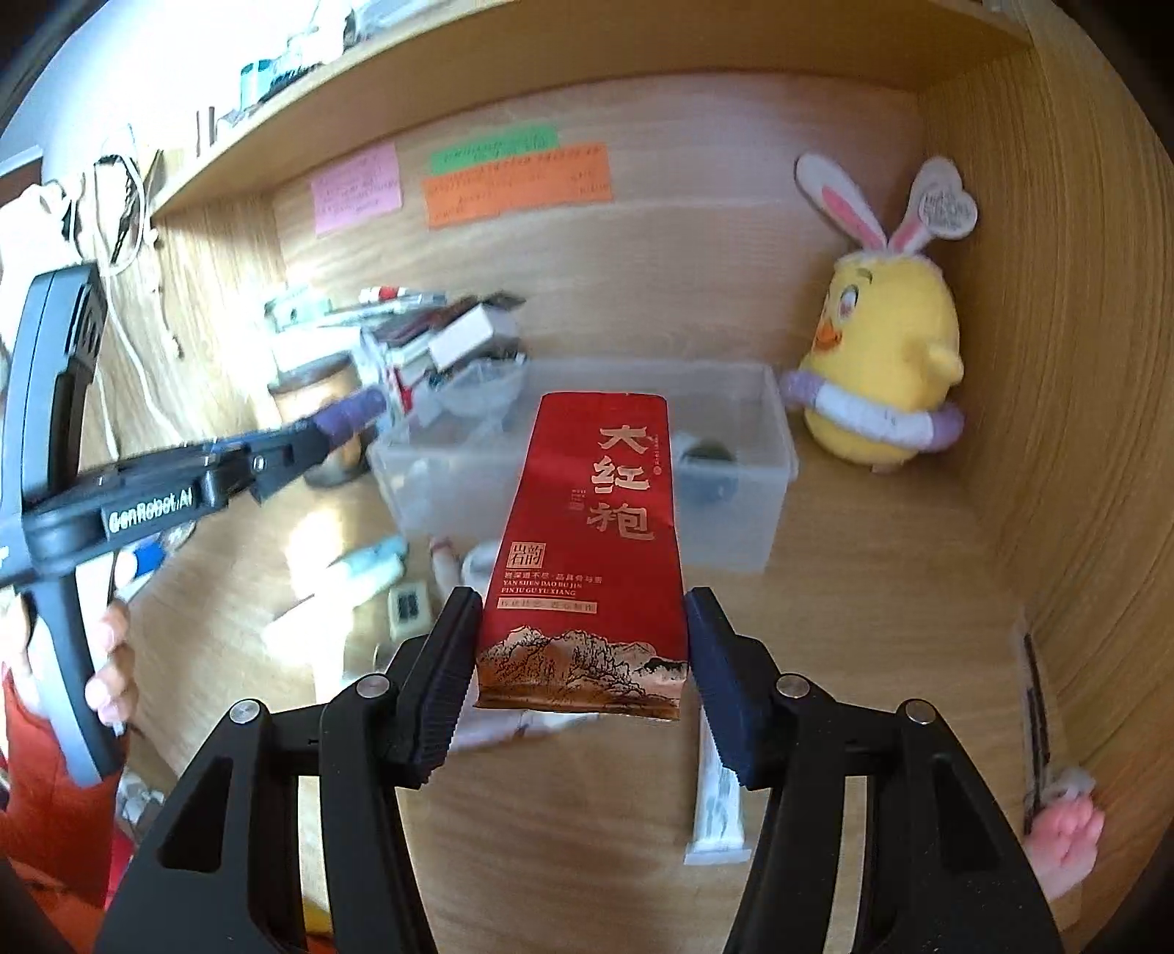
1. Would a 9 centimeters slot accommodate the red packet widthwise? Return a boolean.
True
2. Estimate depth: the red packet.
Maybe 11.5 centimeters.
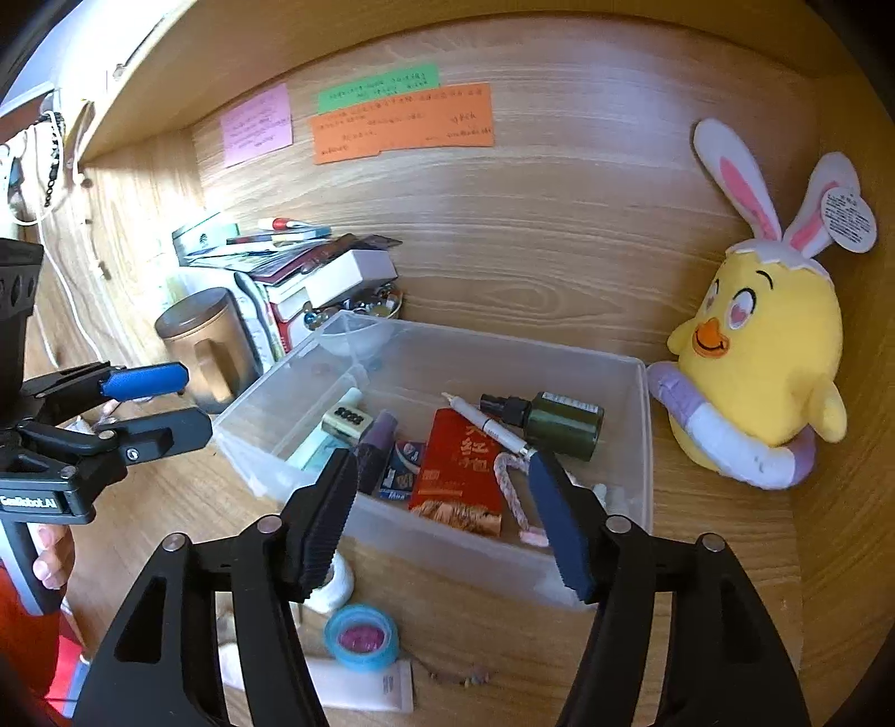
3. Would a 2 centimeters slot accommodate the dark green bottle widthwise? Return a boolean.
False
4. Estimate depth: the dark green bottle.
Maybe 23.0 centimeters.
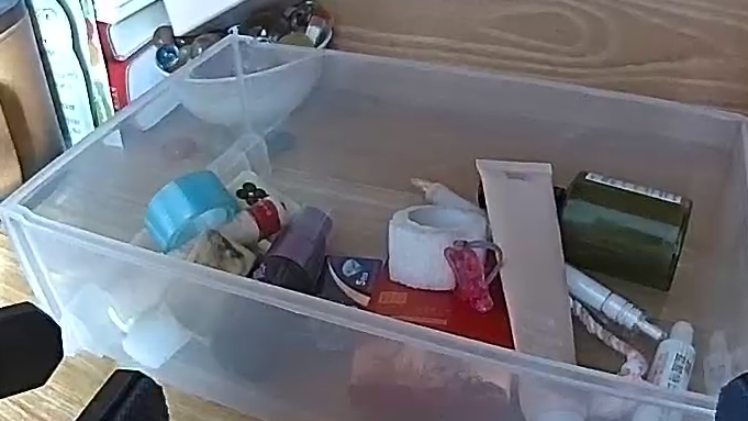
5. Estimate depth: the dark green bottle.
Maybe 26.9 centimeters.
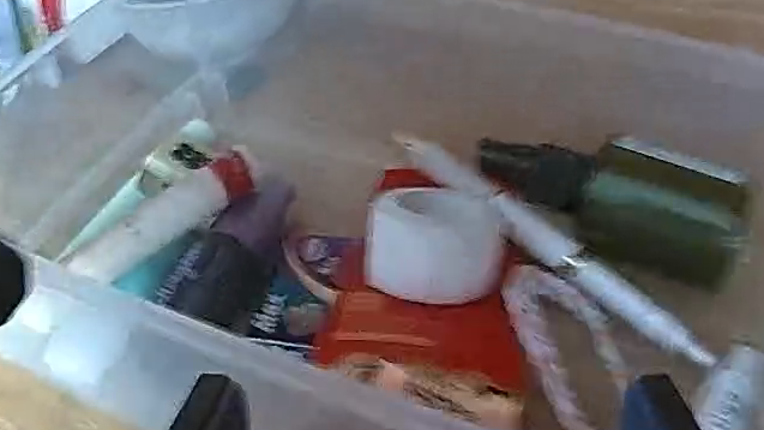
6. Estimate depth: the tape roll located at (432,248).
Maybe 21.1 centimeters.
